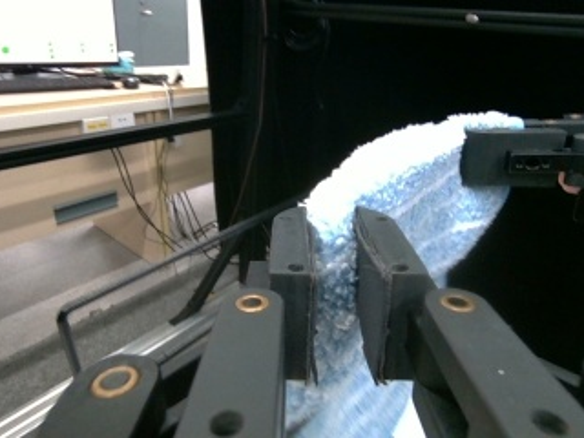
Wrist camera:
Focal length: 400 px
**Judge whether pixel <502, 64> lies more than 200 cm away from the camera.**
no

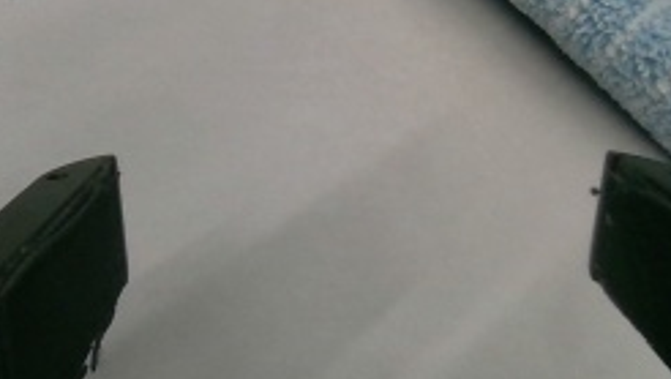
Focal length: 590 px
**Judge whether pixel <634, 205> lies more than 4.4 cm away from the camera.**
yes

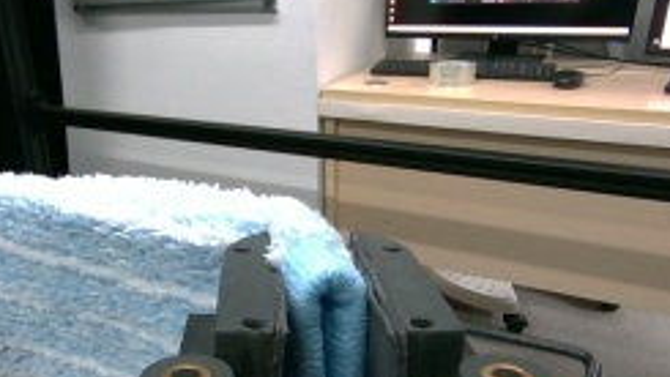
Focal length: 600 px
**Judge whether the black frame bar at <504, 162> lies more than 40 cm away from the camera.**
yes

